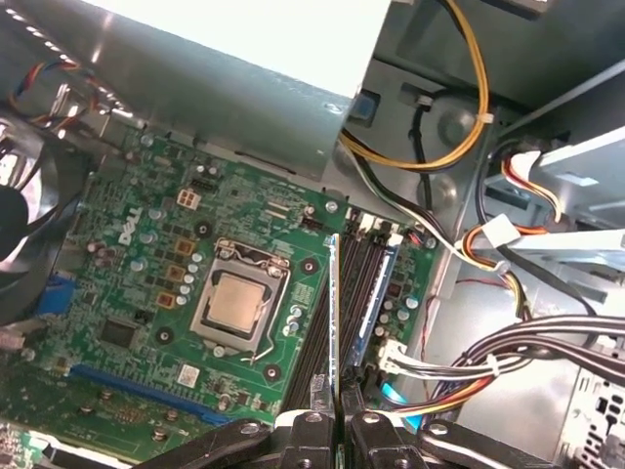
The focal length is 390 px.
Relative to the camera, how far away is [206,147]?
0.273m

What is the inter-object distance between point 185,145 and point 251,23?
0.155 metres

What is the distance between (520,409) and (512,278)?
0.388 feet

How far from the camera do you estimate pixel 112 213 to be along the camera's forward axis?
258 mm

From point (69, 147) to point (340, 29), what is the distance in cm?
14.7

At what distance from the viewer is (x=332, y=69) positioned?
0.124 meters

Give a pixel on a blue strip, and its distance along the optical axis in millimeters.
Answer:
(378, 294), 237 millimeters

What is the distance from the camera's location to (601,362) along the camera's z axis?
183mm

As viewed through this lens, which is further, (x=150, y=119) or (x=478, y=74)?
(x=150, y=119)

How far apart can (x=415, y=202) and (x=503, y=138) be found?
75 millimetres

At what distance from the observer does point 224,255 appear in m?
0.259

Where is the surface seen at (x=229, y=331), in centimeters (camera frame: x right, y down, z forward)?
(-5.4, 6.1, 25.5)

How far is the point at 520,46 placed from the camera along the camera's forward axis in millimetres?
211

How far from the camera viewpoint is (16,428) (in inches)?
7.13

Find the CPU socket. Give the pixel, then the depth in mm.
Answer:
(236,306), 254 mm

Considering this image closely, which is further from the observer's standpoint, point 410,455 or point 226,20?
point 226,20

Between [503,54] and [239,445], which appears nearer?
[239,445]

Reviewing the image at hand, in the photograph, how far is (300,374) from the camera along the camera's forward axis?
256mm

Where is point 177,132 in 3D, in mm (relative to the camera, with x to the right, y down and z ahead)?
(-94, -75, 271)
